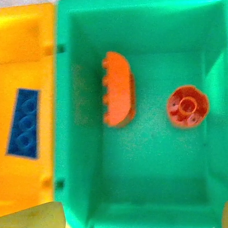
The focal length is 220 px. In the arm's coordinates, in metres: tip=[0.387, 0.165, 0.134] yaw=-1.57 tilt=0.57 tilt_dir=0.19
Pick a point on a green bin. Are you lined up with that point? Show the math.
Green bin: at (150, 163)
Going straight down, the gripper lands at: (157, 180)
Error right in the image ≈ -0.006 m
Error up in the image ≈ 0.016 m
Image right, in the arm's axes = (cos(yaw), sin(yaw)) = (cos(-1.57), sin(-1.57)) = (0.001, -1.000)
Image up, in the arm's axes = (-sin(yaw), cos(yaw)) = (1.000, 0.001)
Move = error right × image right + error up × image up = -0.006 × (0.001, -1.000) + 0.016 × (1.000, 0.001) = (0.016, 0.006) m
Target = tip + move = (0.387, 0.165) + (0.016, 0.006) = (0.403, 0.171) m
Length of the move = √(0.016² + 0.006²) = 0.017 m
Lined up (within 0.02 m)? 0.017 < 0.02, so yes
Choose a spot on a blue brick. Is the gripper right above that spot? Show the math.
Blue brick: at (22, 122)
Going straight down, the gripper lands at: (157, 180)
Error right in the image ≈ -0.122 m
Error up in the image ≈ 0.054 m
Image right, in the arm's axes = (cos(yaw), sin(yaw)) = (cos(-1.57), sin(-1.57)) = (0.001, -1.000)
Image up, in the arm's axes = (-sin(yaw), cos(yaw)) = (1.000, 0.001)
Move = error right × image right + error up × image up = -0.122 × (0.001, -1.000) + 0.054 × (1.000, 0.001) = (0.054, 0.122) m
Target = tip + move = (0.387, 0.165) + (0.054, 0.122) = (0.441, 0.287) m
Length of the move = √(0.054² + 0.122²) = 0.133 m
Lined up (within 0.02 m)? 0.133 ≥ 0.02, so no
